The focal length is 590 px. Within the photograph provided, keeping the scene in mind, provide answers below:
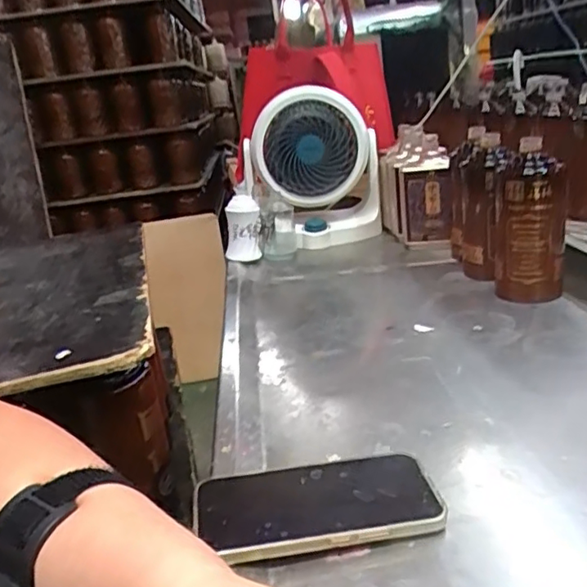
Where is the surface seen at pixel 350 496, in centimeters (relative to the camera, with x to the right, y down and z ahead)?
(3.8, 13.4, 39.2)

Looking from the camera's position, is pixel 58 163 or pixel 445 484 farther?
pixel 58 163

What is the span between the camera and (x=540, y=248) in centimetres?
69.2

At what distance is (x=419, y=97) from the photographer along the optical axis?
1.541m

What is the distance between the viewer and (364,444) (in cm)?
47.4

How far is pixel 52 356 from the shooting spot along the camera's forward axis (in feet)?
1.701

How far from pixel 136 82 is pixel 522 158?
1.295 meters

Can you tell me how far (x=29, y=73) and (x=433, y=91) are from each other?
1.088 metres

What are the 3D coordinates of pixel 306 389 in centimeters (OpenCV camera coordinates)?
(1.3, 9.5, 58.7)

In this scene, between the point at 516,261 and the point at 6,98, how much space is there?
1435mm

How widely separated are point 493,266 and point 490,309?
0.322 ft

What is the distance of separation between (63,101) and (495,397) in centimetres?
161.4

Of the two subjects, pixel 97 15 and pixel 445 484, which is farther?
pixel 97 15

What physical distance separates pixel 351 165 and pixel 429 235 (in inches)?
6.60

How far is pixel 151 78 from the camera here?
1672mm

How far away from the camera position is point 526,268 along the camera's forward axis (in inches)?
28.00

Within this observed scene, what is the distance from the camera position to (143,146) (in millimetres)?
1741

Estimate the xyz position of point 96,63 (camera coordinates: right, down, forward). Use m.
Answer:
(-0.557, -0.652, 1.680)

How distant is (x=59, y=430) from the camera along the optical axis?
34.6 centimetres

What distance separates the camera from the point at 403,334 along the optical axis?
66.7 cm

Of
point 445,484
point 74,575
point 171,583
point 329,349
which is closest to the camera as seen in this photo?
point 171,583

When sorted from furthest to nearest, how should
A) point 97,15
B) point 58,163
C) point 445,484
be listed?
point 58,163, point 97,15, point 445,484

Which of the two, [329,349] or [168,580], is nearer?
[168,580]
